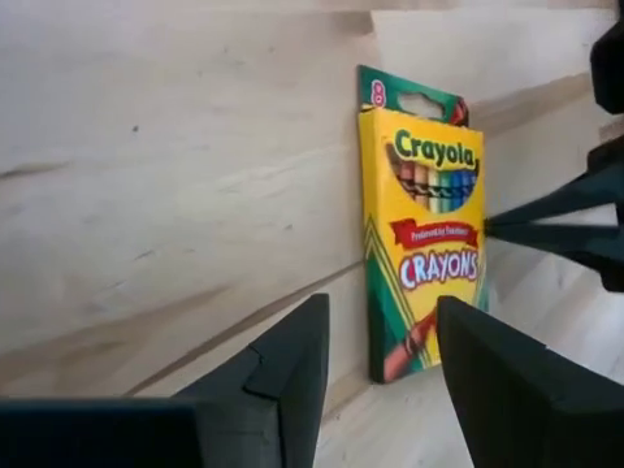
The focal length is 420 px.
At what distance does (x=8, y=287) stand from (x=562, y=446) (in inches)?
4.15

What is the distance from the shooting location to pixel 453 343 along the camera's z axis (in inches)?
3.55

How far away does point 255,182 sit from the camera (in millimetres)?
128

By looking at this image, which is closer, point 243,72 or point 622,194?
point 243,72

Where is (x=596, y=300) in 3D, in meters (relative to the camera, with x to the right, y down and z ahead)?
(0.211, 0.050, 0.294)

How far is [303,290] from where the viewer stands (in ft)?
0.452

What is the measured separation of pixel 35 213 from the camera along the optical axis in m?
0.095

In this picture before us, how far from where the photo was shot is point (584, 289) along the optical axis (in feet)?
0.921

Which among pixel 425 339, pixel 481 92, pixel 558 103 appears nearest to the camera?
pixel 425 339

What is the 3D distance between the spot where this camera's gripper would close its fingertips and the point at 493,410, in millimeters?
40

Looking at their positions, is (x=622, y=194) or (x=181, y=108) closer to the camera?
(x=181, y=108)

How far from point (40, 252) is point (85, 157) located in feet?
0.077

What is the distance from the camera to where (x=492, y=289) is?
208 mm

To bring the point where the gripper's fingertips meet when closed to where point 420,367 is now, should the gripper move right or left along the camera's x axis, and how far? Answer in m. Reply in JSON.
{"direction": "right", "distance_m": 0.023}

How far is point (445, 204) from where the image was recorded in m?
0.168

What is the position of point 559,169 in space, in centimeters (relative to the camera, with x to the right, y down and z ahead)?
(16.2, -4.2, 26.3)

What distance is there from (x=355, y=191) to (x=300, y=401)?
3.68 inches

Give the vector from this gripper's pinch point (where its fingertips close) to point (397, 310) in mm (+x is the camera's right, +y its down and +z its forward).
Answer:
(13, 8, 45)

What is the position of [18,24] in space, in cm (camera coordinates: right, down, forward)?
(-6.2, -4.5, 9.5)

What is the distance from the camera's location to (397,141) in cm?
15.3

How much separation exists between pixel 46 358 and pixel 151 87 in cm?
6.8

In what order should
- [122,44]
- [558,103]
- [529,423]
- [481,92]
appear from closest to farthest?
[529,423], [122,44], [481,92], [558,103]

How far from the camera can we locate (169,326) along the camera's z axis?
0.367 ft

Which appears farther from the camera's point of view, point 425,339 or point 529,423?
point 425,339

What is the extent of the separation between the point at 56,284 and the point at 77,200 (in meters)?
0.019

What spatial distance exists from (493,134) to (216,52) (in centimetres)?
15.2

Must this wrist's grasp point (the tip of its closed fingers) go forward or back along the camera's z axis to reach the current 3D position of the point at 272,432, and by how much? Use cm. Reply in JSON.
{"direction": "back", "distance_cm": 5.2}
